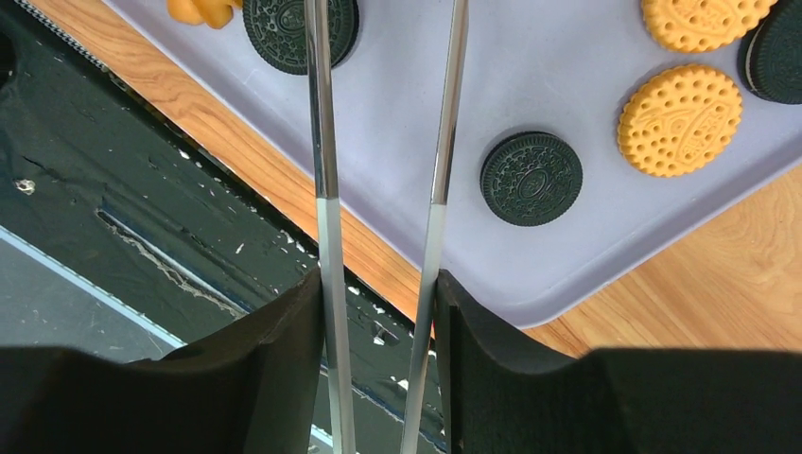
[request] How far would I have to move to get from the golden cookie near (680, 117) to the round black cookie near (530, 179) in a straight line?
[reply] My estimate is 6.7 centimeters.
[request] Is the breadth of the round black cookie near (530, 179) smaller than 2 centimeters?
[reply] no
[request] How far off is the golden cookie near (680, 117) from whoever took this picture?
[reply] It's 17.3 centimeters away.
